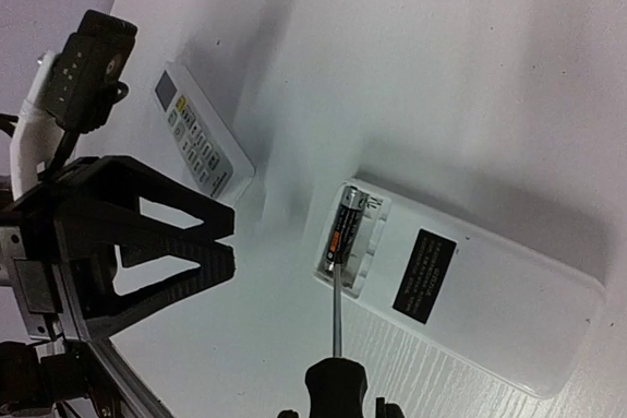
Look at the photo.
One person says the battery at (348, 218) is left of the white remote control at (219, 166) in the camera view; another says right. Which word did the mistaken person use: right or left?
left
In the camera image, the white remote control is absent from which side of the battery at (348, 218): right or left?
right
